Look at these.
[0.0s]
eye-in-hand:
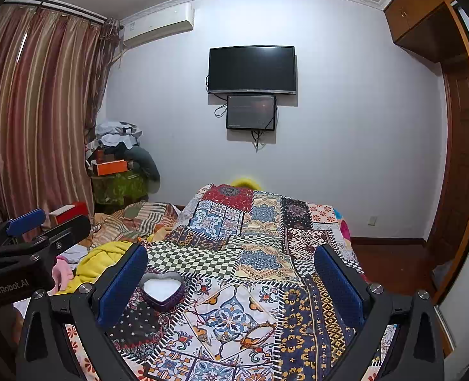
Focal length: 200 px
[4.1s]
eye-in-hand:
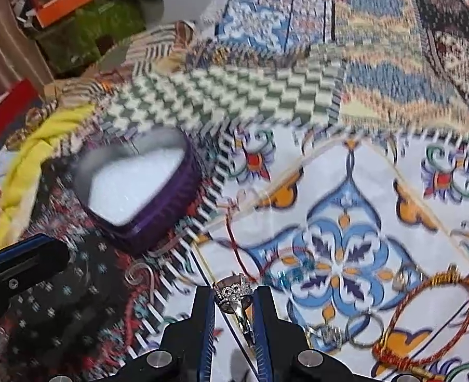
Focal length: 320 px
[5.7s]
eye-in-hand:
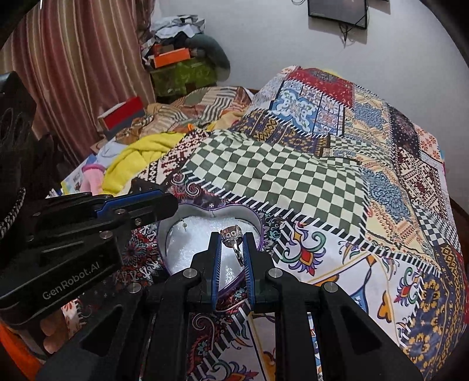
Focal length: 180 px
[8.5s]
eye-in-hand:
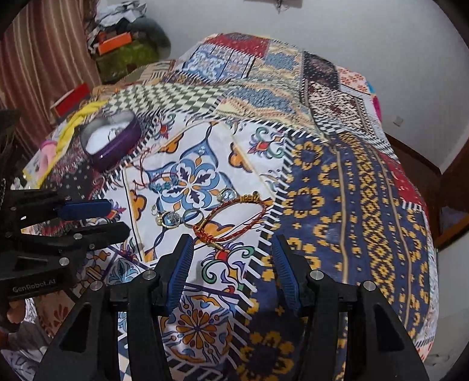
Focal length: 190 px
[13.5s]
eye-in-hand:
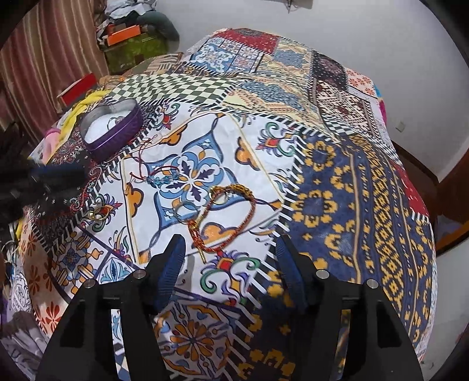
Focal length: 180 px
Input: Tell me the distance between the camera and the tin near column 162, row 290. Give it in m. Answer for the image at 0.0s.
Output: 0.359 metres
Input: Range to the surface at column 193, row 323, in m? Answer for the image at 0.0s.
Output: 0.309 metres
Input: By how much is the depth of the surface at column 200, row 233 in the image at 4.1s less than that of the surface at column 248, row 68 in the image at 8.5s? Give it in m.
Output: 0.299 metres
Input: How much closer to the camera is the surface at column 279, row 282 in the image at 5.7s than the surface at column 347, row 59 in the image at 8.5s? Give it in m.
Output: 0.849 metres
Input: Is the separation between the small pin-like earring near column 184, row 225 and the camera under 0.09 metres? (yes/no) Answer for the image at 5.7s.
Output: no
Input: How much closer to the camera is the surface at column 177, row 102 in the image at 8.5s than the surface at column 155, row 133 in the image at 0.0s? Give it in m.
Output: 1.512 metres
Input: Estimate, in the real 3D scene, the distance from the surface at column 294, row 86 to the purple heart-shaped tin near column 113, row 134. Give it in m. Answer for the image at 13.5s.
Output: 0.386 metres
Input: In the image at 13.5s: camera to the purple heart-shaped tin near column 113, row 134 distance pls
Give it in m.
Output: 0.184 metres
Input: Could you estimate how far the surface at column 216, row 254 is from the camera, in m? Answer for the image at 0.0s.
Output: 0.515 metres
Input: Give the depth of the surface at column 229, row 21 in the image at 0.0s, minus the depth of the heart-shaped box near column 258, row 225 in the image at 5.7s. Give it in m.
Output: 1.166 metres
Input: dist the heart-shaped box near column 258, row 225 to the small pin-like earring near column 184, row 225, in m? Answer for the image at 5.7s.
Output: 0.074 metres
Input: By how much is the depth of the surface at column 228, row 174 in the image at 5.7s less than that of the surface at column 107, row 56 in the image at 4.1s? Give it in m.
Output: 0.812 metres
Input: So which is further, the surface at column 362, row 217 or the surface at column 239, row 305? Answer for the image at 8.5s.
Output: the surface at column 362, row 217
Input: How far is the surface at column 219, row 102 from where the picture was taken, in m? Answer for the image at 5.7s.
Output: 0.854 metres
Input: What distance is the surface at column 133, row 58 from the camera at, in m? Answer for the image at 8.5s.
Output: 1.089 metres
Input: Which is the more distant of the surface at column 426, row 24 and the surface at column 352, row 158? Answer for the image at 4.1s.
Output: the surface at column 426, row 24
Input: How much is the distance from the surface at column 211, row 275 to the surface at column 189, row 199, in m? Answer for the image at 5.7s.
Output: 0.147 metres
